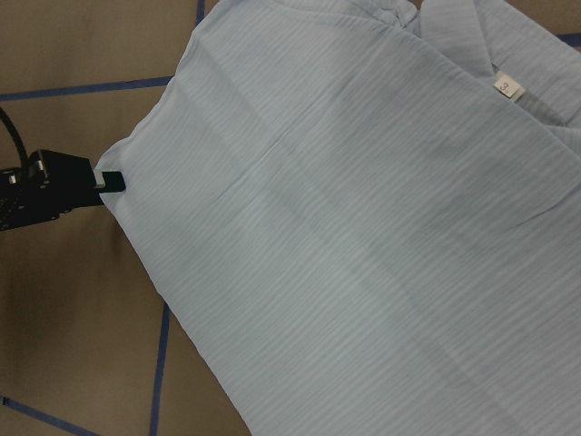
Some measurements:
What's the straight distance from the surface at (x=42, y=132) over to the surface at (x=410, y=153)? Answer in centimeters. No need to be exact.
Close to 46 centimeters.
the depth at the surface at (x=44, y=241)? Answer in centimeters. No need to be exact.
Close to 51 centimeters.
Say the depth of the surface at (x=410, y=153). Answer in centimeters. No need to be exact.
About 34 centimeters.
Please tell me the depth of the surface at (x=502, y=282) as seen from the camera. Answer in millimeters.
It's about 304 millimeters away.
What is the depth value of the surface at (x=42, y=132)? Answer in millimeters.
It's about 535 millimeters away.
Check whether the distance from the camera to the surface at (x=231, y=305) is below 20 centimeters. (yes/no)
No.
